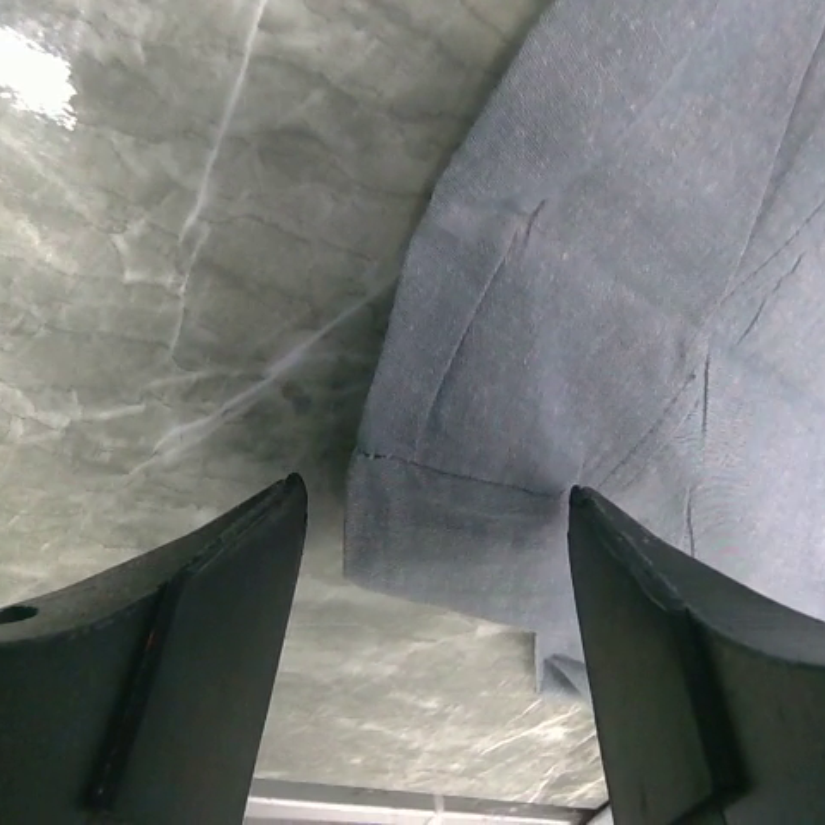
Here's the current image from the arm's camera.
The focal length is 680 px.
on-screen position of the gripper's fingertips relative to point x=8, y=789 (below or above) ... above
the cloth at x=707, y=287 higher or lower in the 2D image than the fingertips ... higher
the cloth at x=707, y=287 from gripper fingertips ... 0.08 m
